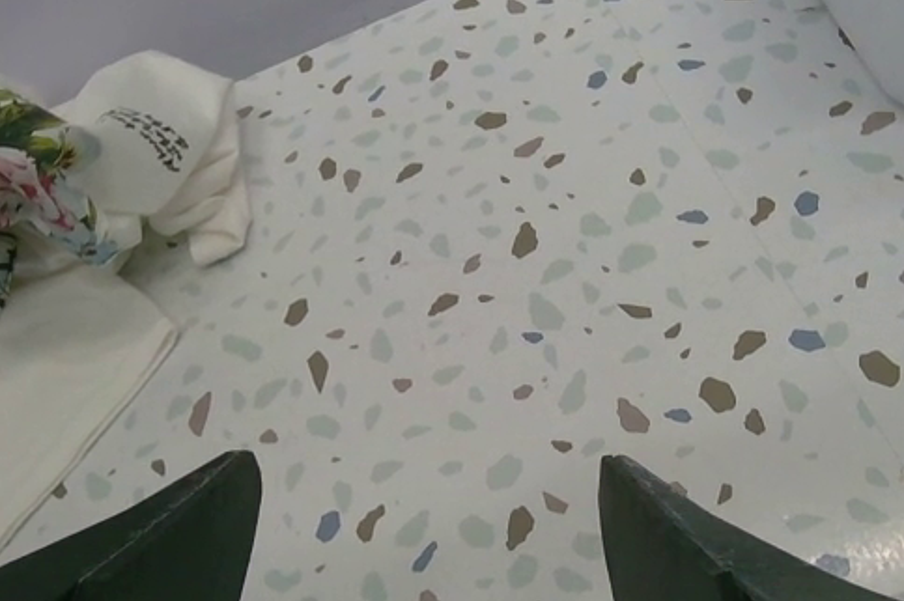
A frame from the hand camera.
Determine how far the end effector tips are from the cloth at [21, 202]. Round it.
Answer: approx. 0.34 meters
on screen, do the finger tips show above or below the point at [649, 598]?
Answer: above
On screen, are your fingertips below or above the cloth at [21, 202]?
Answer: below
